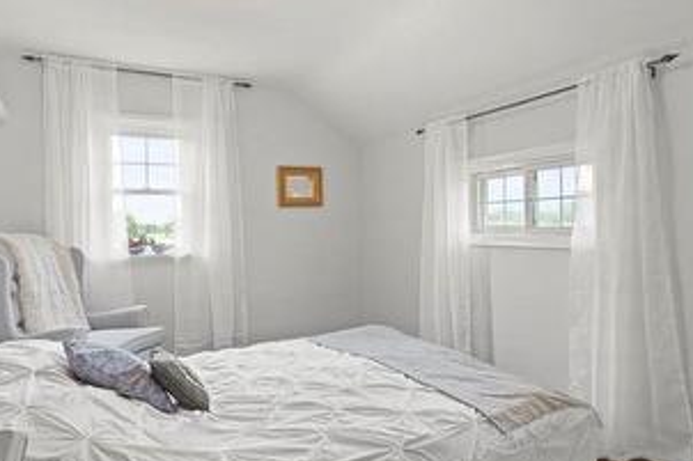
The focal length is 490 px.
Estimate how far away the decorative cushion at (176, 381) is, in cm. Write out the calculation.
Opposite edges: (153, 352), (208, 411)
Physical size ≈ 27.8 cm
Size in the image = √((208 - 153)² + (411 - 352)²) = 81 px
Depth = focal length × physical size / size in the image = 490 × 27.8 / 81 = 168.2 cm
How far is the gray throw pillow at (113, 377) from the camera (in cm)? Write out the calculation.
Opposite edges: (66, 363), (175, 402)
Physical size ≈ 38.6 cm
Size in the image = √((175 - 66)² + (402 - 363)²) = 116 px
Depth = focal length × physical size / size in the image = 490 × 38.6 / 116 = 163.1 cm
